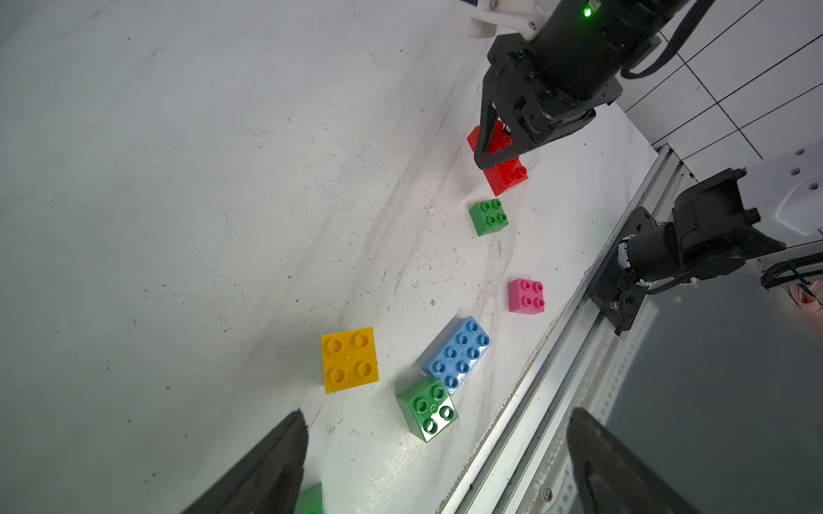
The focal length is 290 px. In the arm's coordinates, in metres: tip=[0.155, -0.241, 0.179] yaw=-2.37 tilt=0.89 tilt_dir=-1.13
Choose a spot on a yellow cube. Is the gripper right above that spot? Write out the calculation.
Yellow cube: at (349, 354)
Where the gripper would land: (352, 392)
Offset right in the picture ≈ -0.014 m
Offset up in the picture ≈ 0.024 m
Picture right, in the arm's axes = (cos(yaw), sin(yaw)) = (cos(-2.37), sin(-2.37)) = (-0.717, -0.697)
Picture up, in the arm's axes = (-sin(yaw), cos(yaw)) = (0.697, -0.717)
Move = offset right × picture right + offset up × picture up = -0.014 × (-0.717, -0.697) + 0.024 × (0.697, -0.717) = (0.027, -0.007) m
New position = tip + move = (0.155, -0.241) + (0.027, -0.007) = (0.182, -0.248) m
Length of the move = √(0.027² + (-0.007)²) = 0.028 m
Lined up (within 0.02 m)? 0.028 ≥ 0.02, so no
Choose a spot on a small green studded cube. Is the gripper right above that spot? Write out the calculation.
Small green studded cube: at (487, 213)
Where the gripper would land: (352, 392)
Offset right in the picture ≈ 0.128 m
Offset up in the picture ≈ 0.167 m
Picture right, in the arm's axes = (cos(yaw), sin(yaw)) = (cos(-2.37), sin(-2.37)) = (-0.717, -0.697)
Picture up, in the arm's axes = (-sin(yaw), cos(yaw)) = (0.697, -0.717)
Move = offset right × picture right + offset up × picture up = 0.128 × (-0.717, -0.697) + 0.167 × (0.697, -0.717) = (0.025, -0.209) m
New position = tip + move = (0.155, -0.241) + (0.025, -0.209) = (0.180, -0.450) m
Length of the move = √(0.025² + (-0.209)²) = 0.210 m
Lined up (within 0.02 m)? 0.210 ≥ 0.02, so no
